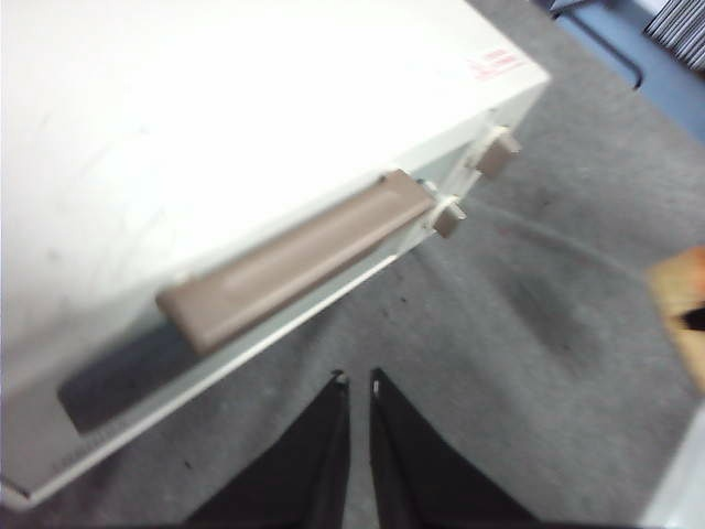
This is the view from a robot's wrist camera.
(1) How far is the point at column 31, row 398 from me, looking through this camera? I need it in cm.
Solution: 17.7 cm.
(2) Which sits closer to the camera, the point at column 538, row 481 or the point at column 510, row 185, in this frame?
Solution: The point at column 538, row 481.
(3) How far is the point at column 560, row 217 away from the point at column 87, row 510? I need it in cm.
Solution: 52.2 cm.
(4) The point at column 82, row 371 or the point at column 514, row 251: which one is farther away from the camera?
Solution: The point at column 514, row 251.
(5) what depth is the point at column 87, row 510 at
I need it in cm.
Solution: 29.7 cm.
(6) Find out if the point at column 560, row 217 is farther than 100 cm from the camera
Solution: No.
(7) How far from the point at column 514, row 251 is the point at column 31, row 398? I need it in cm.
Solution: 45.1 cm.
